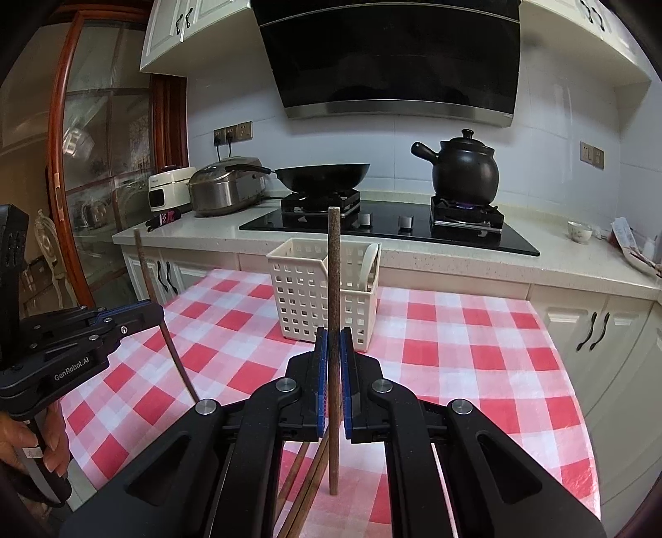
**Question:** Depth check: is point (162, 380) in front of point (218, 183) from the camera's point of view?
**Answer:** yes

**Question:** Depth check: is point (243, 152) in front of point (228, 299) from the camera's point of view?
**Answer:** no

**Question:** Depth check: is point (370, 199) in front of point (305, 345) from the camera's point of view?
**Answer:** no

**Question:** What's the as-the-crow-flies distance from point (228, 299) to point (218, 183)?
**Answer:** approx. 53.2 cm

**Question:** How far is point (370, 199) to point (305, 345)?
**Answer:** approx. 79.2 cm

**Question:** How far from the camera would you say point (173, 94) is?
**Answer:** approx. 102.2 cm

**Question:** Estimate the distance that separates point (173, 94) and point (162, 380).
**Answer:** approx. 159.1 cm

